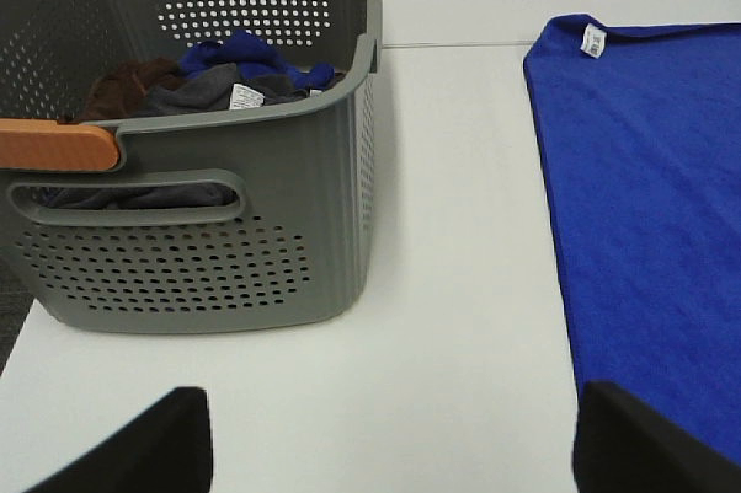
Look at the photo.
Distance from the jaw tips to the grey perforated basket at <284, 235> along the approach axis? (Unit: cm) Digits only. 24.0
How far past the fingertips, in the pointing direction, is the orange handle grip at <56, 148>? (Unit: cm) Digits only. 18.6
What lateral offset do the fingertips have to make up to be aligned with the orange handle grip at <56, 148>? (Unit: cm) 15.2 left
Robot, how far up or down in your own frame do you need to shift to line up with the orange handle grip at <56, 148>? (Unit: cm) 2.4 up
Do we move right or left to line up with the grey perforated basket at <284, 235>? left
